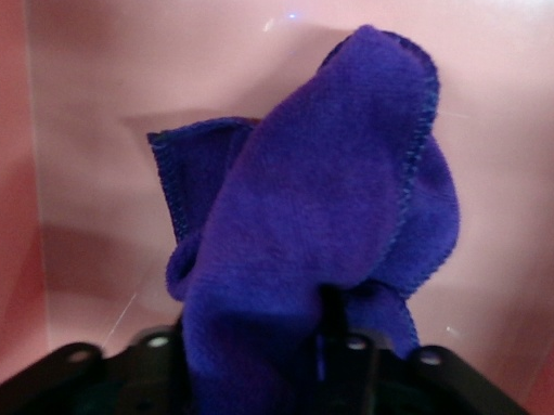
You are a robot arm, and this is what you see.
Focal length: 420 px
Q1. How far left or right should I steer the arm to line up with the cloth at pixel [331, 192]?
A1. Something like 2cm right.

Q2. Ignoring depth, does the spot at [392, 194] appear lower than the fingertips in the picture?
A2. No.

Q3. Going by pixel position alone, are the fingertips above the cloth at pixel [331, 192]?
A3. No.

